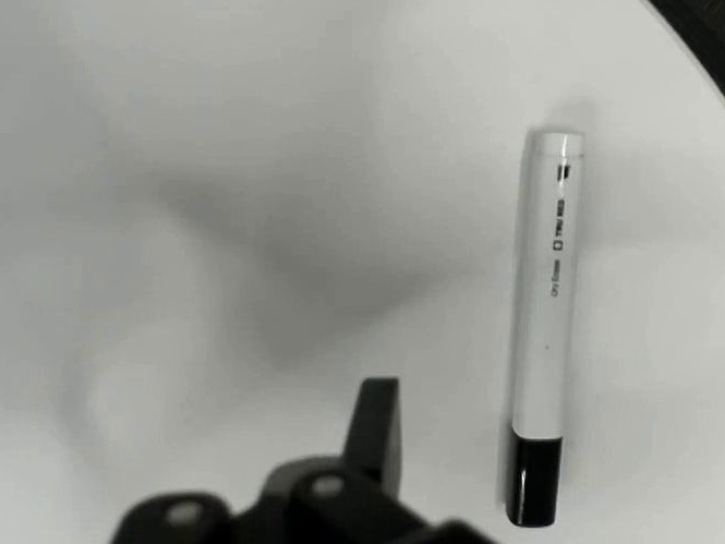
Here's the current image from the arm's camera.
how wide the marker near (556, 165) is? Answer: Looks like 0.7 inches.
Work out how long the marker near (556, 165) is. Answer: It comes to about 5.3 inches.
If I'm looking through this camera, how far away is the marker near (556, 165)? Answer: It's 9.9 inches away.
